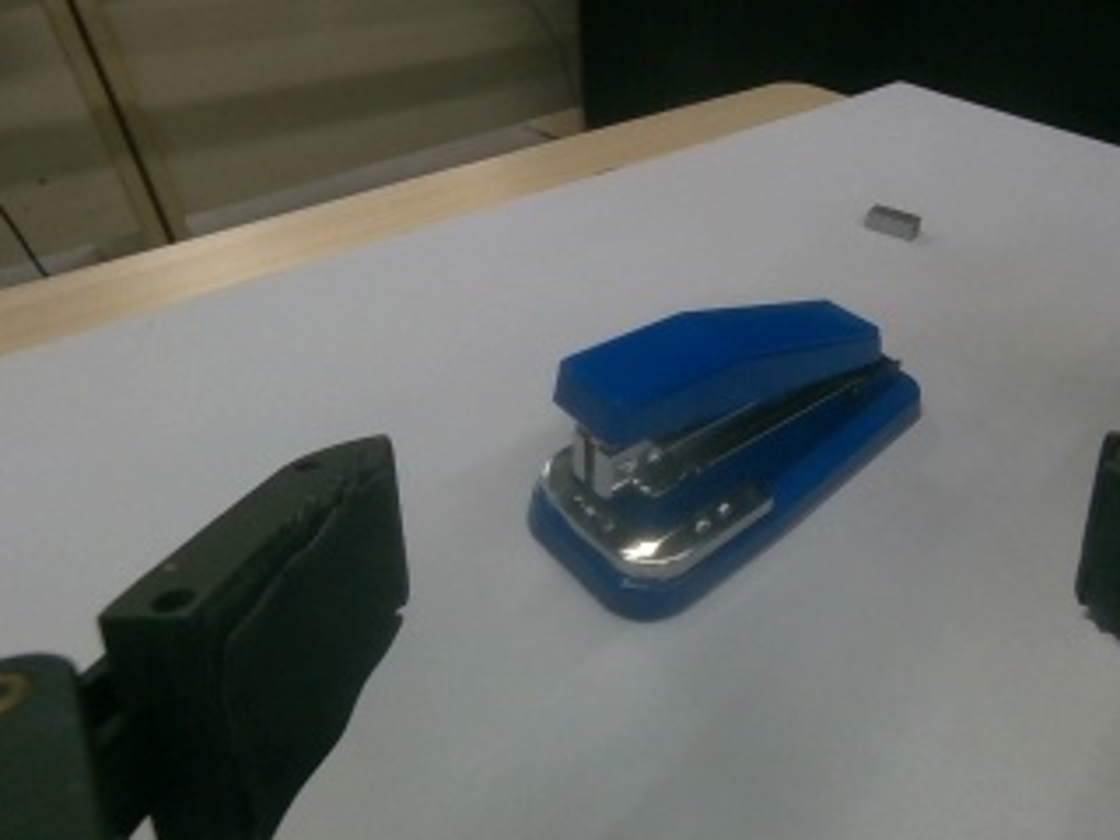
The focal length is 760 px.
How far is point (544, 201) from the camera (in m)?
0.379
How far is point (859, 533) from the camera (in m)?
0.218
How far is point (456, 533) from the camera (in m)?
0.213
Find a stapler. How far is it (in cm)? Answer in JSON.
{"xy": [736, 404], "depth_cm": 19.7}
